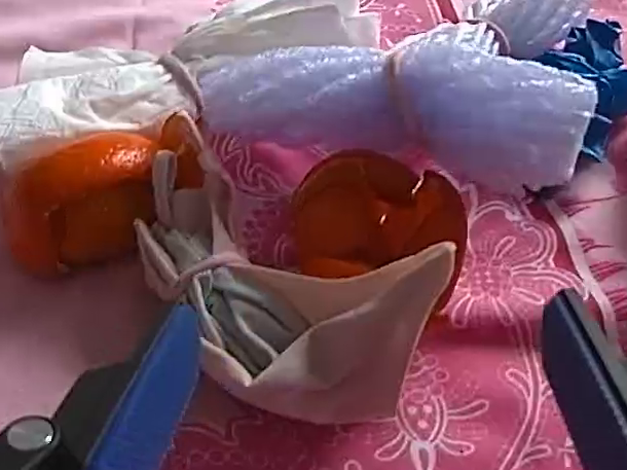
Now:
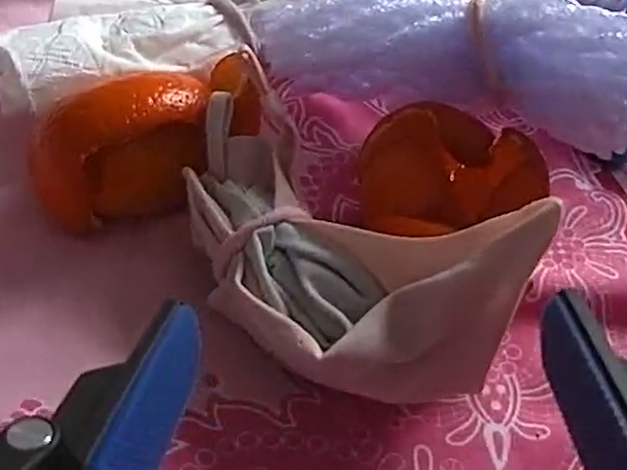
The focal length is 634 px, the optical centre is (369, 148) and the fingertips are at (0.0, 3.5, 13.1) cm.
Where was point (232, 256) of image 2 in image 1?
[177, 297]
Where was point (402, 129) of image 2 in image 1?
[330, 176]
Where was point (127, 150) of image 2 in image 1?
[85, 205]
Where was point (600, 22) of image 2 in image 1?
[507, 71]
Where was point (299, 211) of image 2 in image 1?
[235, 256]
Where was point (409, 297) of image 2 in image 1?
[324, 333]
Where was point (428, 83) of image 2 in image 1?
[354, 133]
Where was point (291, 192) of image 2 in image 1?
[229, 239]
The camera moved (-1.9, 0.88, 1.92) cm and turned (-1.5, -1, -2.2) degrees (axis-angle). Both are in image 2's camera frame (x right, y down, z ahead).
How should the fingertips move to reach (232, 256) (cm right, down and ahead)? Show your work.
Same point in image 1: (177, 297)
Lens distortion: too large to triangulate
Estimated depth ≈ 15.3 cm
Right of the camera = (x - centre x) × depth / focal length = (232 - 369) × 15.3 / 634 = -3.3 cm
Down from the camera = (y - centre y) × depth / focal length = (256 - 148) × 15.3 / 634 = 2.6 cm
From the fingertips = (right, down, depth) - fingertips = (-3.3, 2.6, 15.3) - (0.0, 3.5, 13.1) = (-3.3, -0.9, 2.2) cm
Would closing now pinch that exact spot? no
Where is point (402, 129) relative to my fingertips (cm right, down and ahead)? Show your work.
Same point in image 1: (330, 176)
Lens distortion: small
Corrected for the turn = (330, 176) rotated by (1.5, 1, 2.2) degrees = (340, 158)
Parallax in x = 340 - 402 = -62 px
Pixels from centre = 340 - 369 = -29 px
Depth = (focal length × move right - pixels from centre × move ahead) / parallax = (634 × (-1.9) - (-29) × 1.92) / (-62) = (-1204.6 - (-55.68)) / (-62) = -1148.92 / (-62) = 18.5 cm
Right of the camera = (x - centre x) × depth / focal length = (402 - 369) × 18.5 / 634 = 1.0 cm
Down from the camera = (y - centre y) × depth / focal length = (129 - 148) × 18.5 / 634 = -0.6 cm
From the fingertips = (right, down, depth) - fingertips = (1.0, -0.6, 18.5) - (0.0, 3.5, 13.1) = (1.0, -4.1, 5.4) cm
Would closing now pinch that exact spot? no
